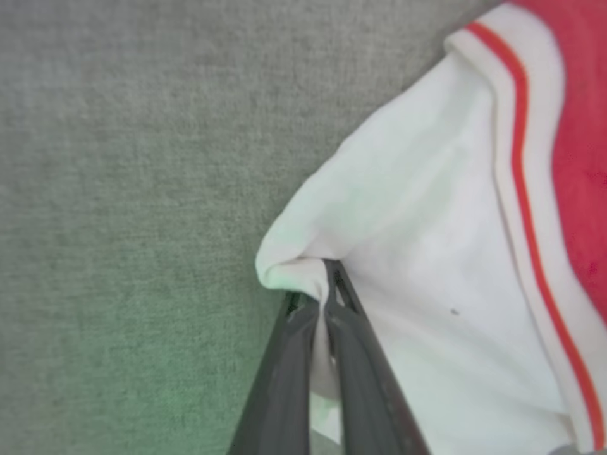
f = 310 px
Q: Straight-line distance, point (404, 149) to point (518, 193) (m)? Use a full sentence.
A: Point (518, 193) lies at a distance from point (404, 149) of about 0.041 m.
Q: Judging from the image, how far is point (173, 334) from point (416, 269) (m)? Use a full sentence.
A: The straight-line distance between point (173, 334) and point (416, 269) is 0.078 m.
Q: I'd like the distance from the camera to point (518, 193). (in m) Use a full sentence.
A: From the viewpoint of this photo, point (518, 193) is 0.095 m away.
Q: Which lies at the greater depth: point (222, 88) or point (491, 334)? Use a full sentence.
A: Out of point (222, 88) and point (491, 334), the one further from the camera is point (491, 334).
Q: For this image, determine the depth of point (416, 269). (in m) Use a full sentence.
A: The estimated depth of point (416, 269) from the camera is 0.099 m.
